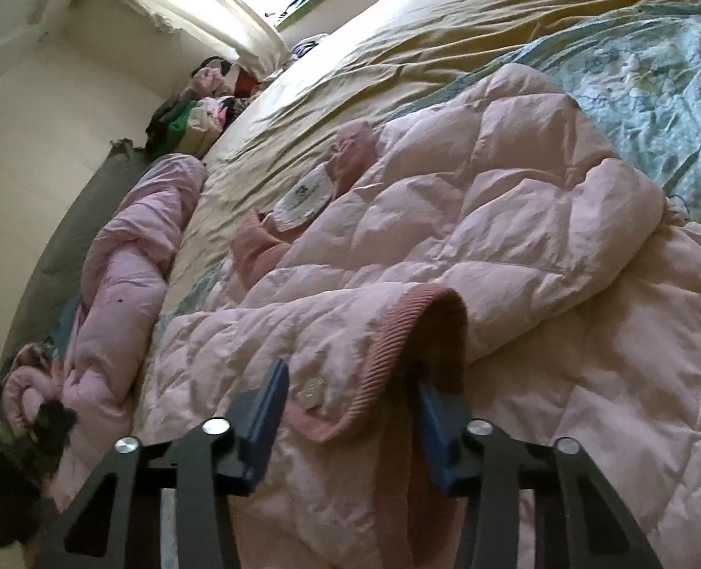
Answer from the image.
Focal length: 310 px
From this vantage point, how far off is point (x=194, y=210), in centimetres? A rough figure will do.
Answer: 103cm
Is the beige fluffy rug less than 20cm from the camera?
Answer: not visible
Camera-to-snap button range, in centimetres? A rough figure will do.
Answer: 13cm
